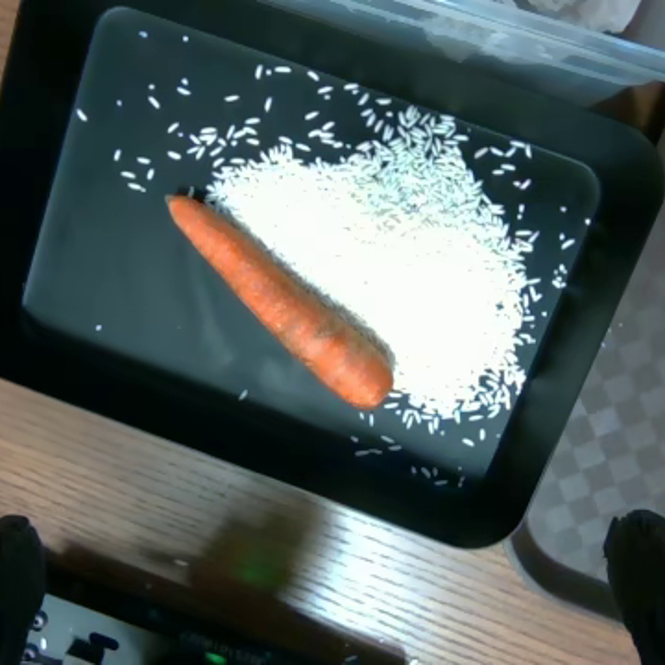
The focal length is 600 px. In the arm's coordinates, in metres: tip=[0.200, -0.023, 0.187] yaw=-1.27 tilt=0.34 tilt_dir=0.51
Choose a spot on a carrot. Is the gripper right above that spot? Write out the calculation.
Carrot: pixel (338, 353)
Where the gripper would land: (346, 361)
Gap right in the picture ≈ -0.004 m
Gap up in the picture ≈ 0.004 m
Picture right, in the arm's axes = (cos(yaw), sin(yaw)) = (cos(-1.27), sin(-1.27)) = (0.296, -0.955)
Picture up, in the arm's axes = (-sin(yaw), cos(yaw)) = (0.955, 0.296)
Move = gap right * picture right + gap up * picture up = -0.004 * (0.296, -0.955) + 0.004 * (0.955, 0.296) = (0.003, 0.005) m
Goal = tip + move = (0.200, -0.023) + (0.003, 0.005) = (0.203, -0.018) m
Length of the move = sqrt(0.003^2 + 0.005^2) = 0.006 m
Lined up (within 0.02 m)? 0.006 < 0.02, so yes
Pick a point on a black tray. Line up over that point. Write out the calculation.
Black tray: pixel (84, 279)
Where the gripper would land: (346, 361)
Gap right in the picture ≈ -0.133 m
Gap up in the picture ≈ 0.035 m
Picture right, in the arm's axes = (cos(yaw), sin(yaw)) = (cos(-1.27), sin(-1.27)) = (0.296, -0.955)
Picture up, in the arm's axes = (-sin(yaw), cos(yaw)) = (0.955, 0.296)
Move = gap right * picture right + gap up * picture up = -0.133 * (0.296, -0.955) + 0.035 * (0.955, 0.296) = (-0.006, 0.137) m
Goal = tip + move = (0.200, -0.023) + (-0.006, 0.137) = (0.194, 0.114) m
Length of the move = sqrt((-0.006)^2 + 0.137^2) = 0.137 m
Lined up already (within 0.02 m)? 0.137 >= 0.02, so no
